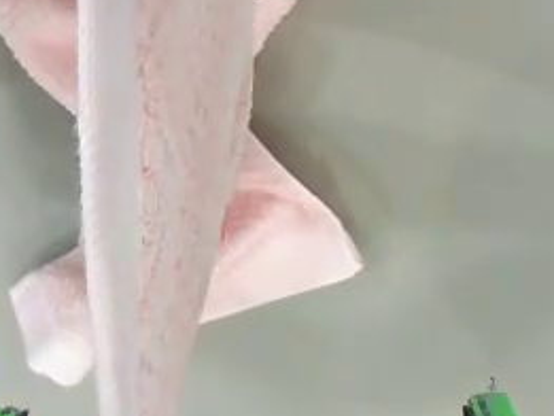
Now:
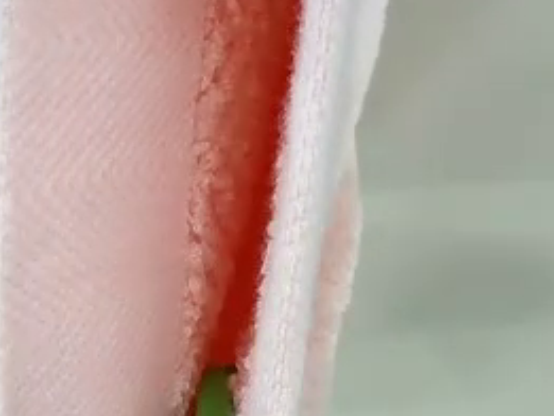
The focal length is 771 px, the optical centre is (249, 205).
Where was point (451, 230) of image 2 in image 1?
[462, 223]
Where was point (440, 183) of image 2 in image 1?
[450, 179]
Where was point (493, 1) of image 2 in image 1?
[491, 6]
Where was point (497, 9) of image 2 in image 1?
[495, 14]
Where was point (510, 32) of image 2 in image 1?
[509, 35]
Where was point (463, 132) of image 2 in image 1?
[469, 130]
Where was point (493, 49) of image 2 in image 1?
[493, 52]
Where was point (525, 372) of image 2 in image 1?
[539, 356]
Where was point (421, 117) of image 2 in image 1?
[429, 118]
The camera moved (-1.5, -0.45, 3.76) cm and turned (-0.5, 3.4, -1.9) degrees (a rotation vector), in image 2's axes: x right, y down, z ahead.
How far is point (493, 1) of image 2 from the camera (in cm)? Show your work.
Same point in image 1: (491, 6)
Lens distortion: too large to triangulate
Estimated depth ~ 44.3 cm
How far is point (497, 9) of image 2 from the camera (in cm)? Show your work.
Same point in image 1: (495, 14)
Lens distortion: too large to triangulate
Estimated depth ~ 44.4 cm
